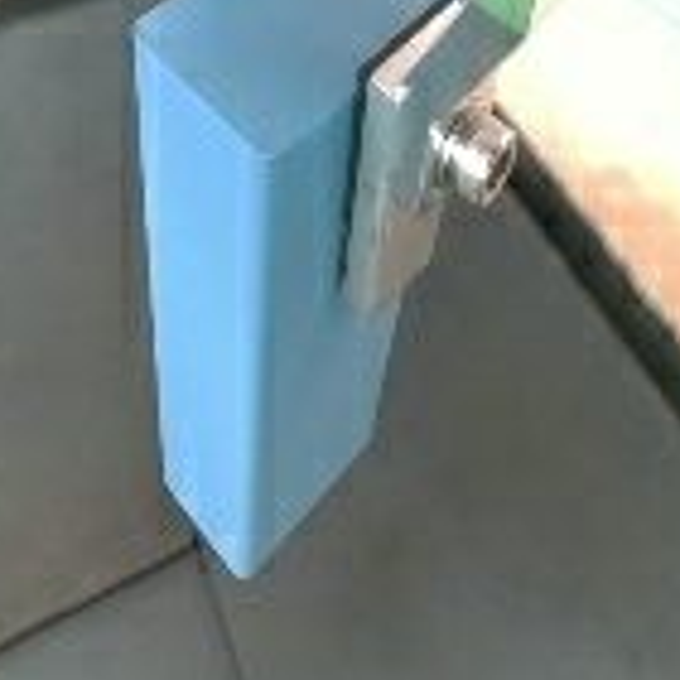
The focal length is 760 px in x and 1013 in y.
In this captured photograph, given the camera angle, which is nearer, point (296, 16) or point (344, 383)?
point (296, 16)

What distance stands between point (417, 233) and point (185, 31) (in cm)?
4.9

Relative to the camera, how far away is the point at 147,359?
36.5 centimetres

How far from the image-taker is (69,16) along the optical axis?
336 mm

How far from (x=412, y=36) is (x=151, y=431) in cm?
27.3

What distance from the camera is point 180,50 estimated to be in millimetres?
121

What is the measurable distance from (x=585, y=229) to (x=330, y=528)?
0.142 metres

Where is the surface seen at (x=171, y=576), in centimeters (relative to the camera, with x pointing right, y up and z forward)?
(-8.7, -9.2, 38.3)

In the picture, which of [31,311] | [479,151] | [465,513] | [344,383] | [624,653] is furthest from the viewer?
[31,311]

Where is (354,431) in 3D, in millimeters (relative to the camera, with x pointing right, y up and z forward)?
(3, -17, 193)

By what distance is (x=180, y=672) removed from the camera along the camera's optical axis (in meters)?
0.359

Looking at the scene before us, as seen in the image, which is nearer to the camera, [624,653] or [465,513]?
[624,653]

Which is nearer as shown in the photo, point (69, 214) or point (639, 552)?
point (639, 552)

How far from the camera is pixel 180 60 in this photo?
0.120 m

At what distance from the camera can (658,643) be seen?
0.260 m

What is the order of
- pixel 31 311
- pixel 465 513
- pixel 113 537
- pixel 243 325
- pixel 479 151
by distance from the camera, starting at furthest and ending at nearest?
pixel 113 537, pixel 31 311, pixel 465 513, pixel 243 325, pixel 479 151

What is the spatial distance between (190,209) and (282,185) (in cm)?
2.3

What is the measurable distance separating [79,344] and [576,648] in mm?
235

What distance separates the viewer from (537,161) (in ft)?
1.087

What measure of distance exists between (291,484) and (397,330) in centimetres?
16.6

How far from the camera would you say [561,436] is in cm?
29.0

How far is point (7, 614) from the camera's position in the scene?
349 mm

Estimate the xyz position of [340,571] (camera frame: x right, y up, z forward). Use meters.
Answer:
(-0.001, -0.076, 0.332)
